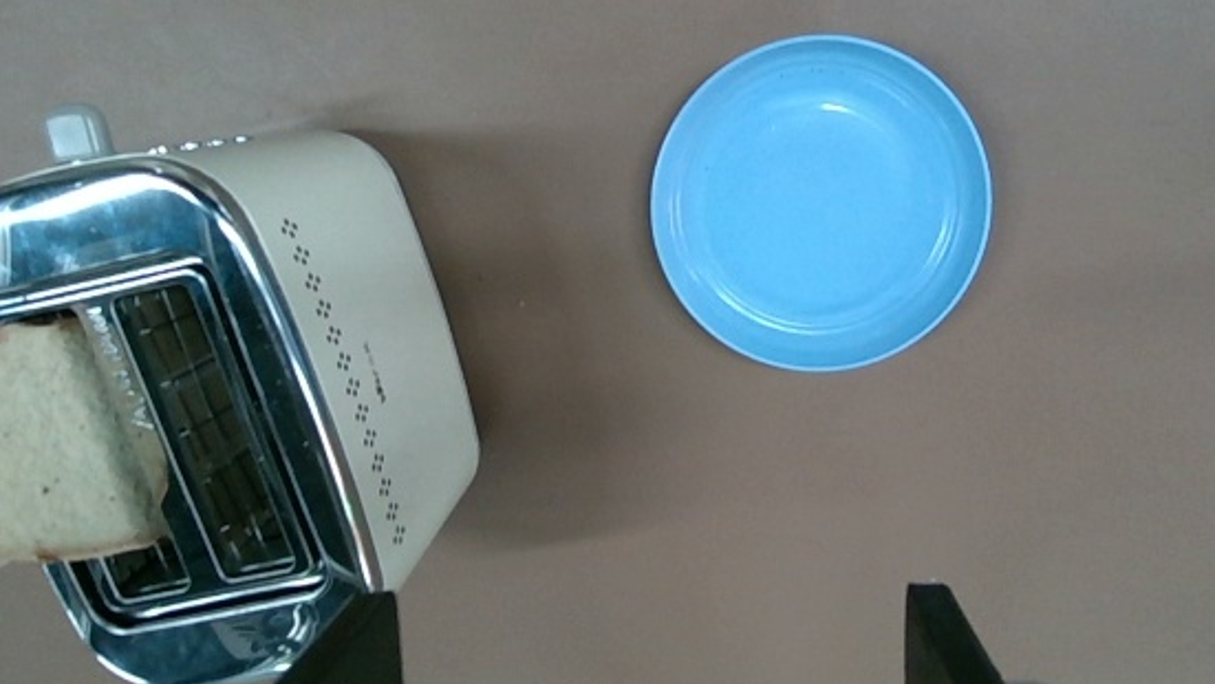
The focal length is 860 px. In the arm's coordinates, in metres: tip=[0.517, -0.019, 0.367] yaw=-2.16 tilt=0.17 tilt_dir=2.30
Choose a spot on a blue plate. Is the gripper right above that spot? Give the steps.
Blue plate: at (821, 184)
Going straight down, the gripper lands at: (721, 232)
Error right in the picture ≈ 0.060 m
Error up in the picture ≈ 0.028 m
Picture right, in the arm's axes = (cos(yaw), sin(yaw)) = (cos(-2.16), sin(-2.16)) = (-0.556, -0.831)
Picture up, in the arm's axes = (-sin(yaw), cos(yaw)) = (0.831, -0.556)
Move = error right × picture right + error up × picture up = 0.060 × (-0.556, -0.831) + 0.028 × (0.831, -0.556) = (-0.010, -0.065) m
New position = tip + move = (0.517, -0.019) + (-0.010, -0.065) = (0.507, -0.084) m
Length of the move = √((-0.010)² + (-0.065)²) = 0.066 m
Lined up (within 0.02 m)? 0.066 ≥ 0.02, so no
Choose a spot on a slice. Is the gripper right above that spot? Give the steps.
Slice: at (80, 495)
Going straight down, the gripper lands at: (721, 232)
Error right in the picture ≈ -0.270 m
Error up in the picture ≈ -0.073 m
Picture right, in the arm's axes = (cos(yaw), sin(yaw)) = (cos(-2.16), sin(-2.16)) = (-0.556, -0.831)
Picture up, in the arm's axes = (-sin(yaw), cos(yaw)) = (0.831, -0.556)
Move = error right × picture right + error up × picture up = -0.270 × (-0.556, -0.831) + (-0.073) × (0.831, -0.556) = (0.089, 0.265) m
New position = tip + move = (0.517, -0.019) + (0.089, 0.265) = (0.606, 0.246) m
Length of the move = √(0.089² + 0.265²) = 0.280 m
Lined up (within 0.02 m)? 0.280 ≥ 0.02, so no
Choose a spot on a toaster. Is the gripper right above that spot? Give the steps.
Toaster: at (248, 285)
Going straight down, the gripper lands at: (721, 232)
Error right in the picture ≈ -0.192 m
Error up in the picture ≈ 0.014 m (as if seen from straight overhead; perspective puts the point's pixel below the landing spot)
Picture right, in the arm's axes = (cos(yaw), sin(yaw)) = (cos(-2.16), sin(-2.16)) = (-0.556, -0.831)
Picture up, in the arm's axes = (-sin(yaw), cos(yaw)) = (0.831, -0.556)
Move = error right × picture right + error up × picture up = -0.192 × (-0.556, -0.831) + 0.014 × (0.831, -0.556) = (0.118, 0.152) m
New position = tip + move = (0.517, -0.019) + (0.118, 0.152) = (0.635, 0.133) m
Length of the move = √(0.118² + 0.152²) = 0.192 m
Lined up (within 0.02 m)? 0.192 ≥ 0.02, so no
